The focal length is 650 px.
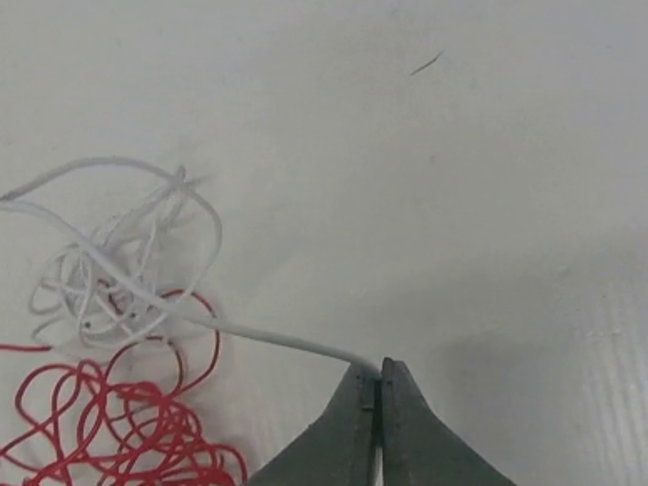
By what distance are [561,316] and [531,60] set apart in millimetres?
91

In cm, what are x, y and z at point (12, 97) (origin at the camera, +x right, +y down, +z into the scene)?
(-13.5, -6.3, 30.3)

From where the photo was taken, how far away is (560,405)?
203 millimetres

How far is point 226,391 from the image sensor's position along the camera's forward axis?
241 millimetres

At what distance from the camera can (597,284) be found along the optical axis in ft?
0.679

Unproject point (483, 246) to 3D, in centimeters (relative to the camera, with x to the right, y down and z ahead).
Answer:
(5.5, 0.1, 22.2)

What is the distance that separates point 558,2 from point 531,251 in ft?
0.297

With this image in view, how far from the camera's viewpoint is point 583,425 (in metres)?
0.199

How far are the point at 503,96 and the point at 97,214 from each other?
16.7 cm

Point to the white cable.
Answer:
(116, 264)

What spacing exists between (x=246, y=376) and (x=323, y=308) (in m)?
0.038

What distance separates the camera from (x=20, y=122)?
0.979 feet

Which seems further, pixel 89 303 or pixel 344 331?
pixel 89 303

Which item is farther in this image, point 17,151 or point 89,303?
point 17,151

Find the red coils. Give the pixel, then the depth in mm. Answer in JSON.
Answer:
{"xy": [99, 415], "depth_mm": 257}

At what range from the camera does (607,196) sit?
212 millimetres

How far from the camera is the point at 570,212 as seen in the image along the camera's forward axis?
21.5 cm

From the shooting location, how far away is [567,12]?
0.230m

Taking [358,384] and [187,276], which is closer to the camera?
[358,384]
